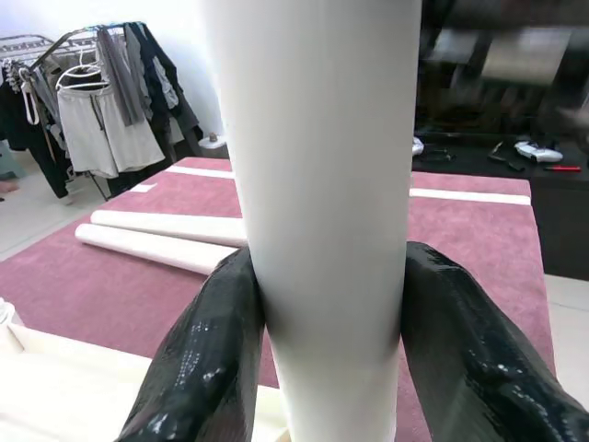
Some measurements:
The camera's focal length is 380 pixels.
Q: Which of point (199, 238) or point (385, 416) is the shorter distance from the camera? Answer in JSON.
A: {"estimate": "point (385, 416)"}
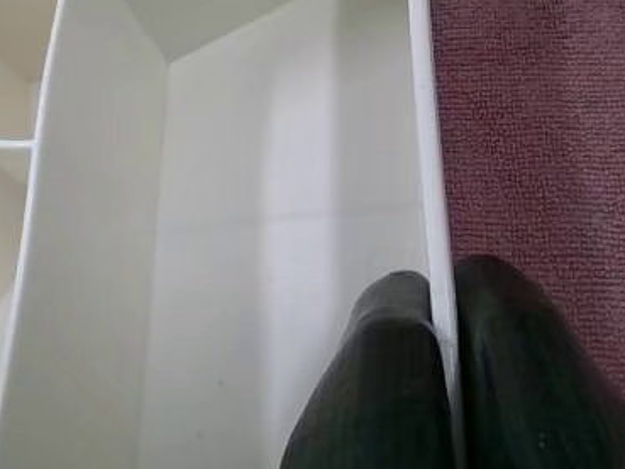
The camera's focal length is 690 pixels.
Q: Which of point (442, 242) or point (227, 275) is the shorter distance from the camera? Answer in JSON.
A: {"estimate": "point (442, 242)"}
